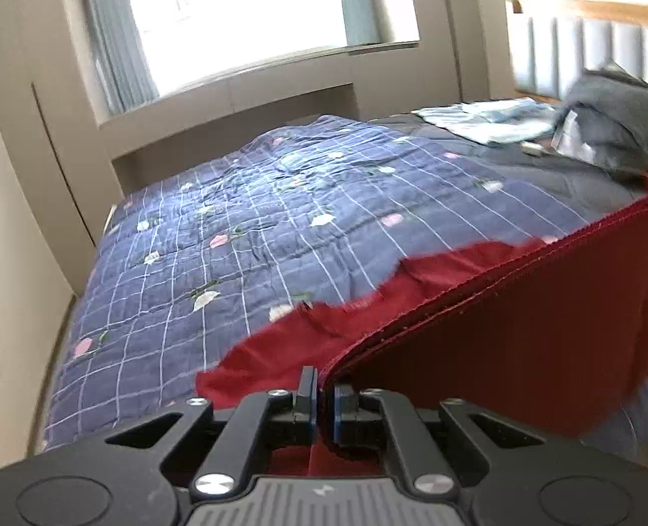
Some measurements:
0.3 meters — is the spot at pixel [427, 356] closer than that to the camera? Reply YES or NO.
YES
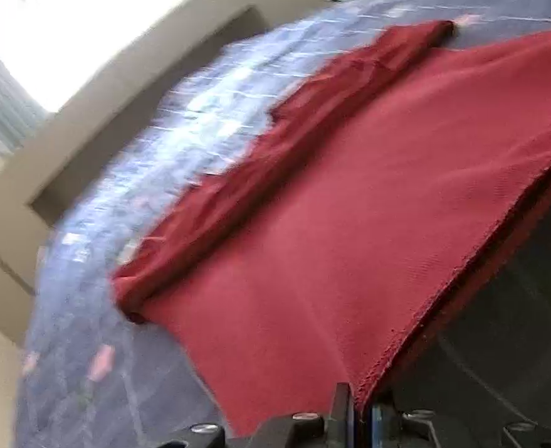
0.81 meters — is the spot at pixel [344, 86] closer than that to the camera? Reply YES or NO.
YES
